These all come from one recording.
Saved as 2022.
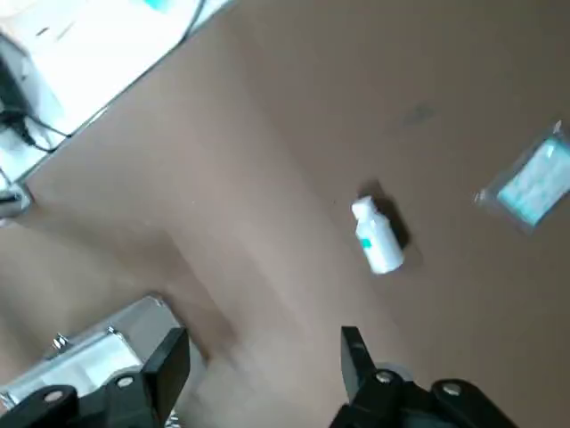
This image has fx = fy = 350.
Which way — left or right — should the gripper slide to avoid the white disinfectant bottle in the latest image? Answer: Left
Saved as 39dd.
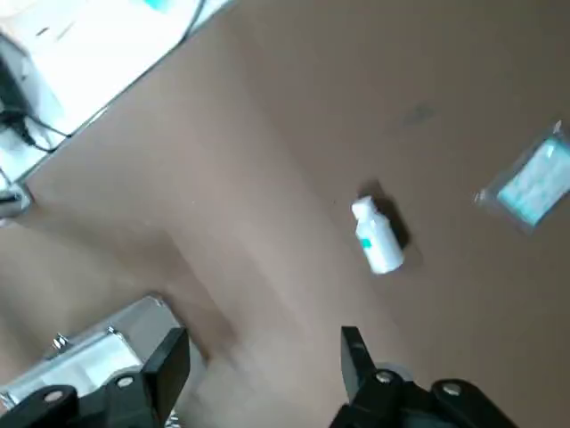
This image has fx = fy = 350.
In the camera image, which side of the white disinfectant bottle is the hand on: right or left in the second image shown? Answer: Left
